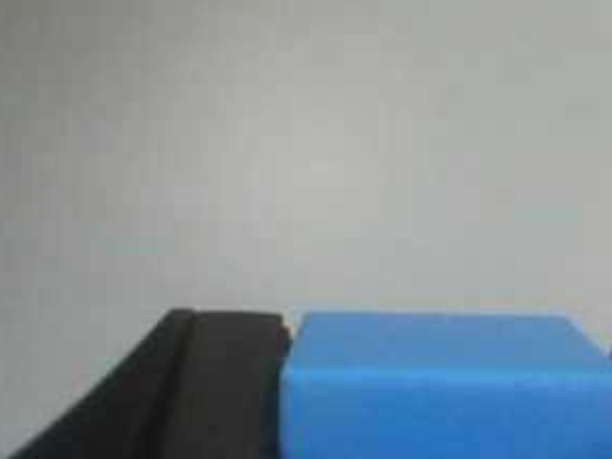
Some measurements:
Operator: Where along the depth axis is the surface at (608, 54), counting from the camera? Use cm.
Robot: 140.8
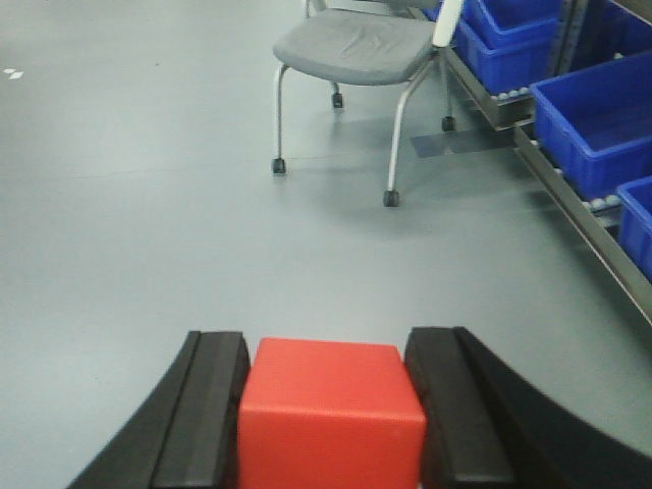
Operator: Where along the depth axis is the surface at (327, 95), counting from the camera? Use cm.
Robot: 212.3
